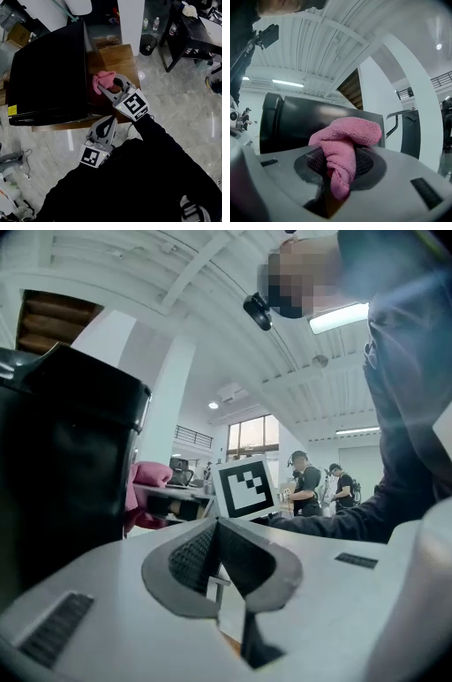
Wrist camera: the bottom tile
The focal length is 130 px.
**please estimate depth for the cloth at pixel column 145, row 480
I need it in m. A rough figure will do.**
0.16 m

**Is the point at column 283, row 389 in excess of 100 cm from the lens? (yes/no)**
yes

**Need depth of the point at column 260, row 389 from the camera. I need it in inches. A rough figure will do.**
84 in

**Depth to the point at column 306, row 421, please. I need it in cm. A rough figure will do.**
334 cm

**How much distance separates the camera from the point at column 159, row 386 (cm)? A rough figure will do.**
87 cm

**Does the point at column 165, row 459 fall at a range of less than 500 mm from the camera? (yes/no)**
no

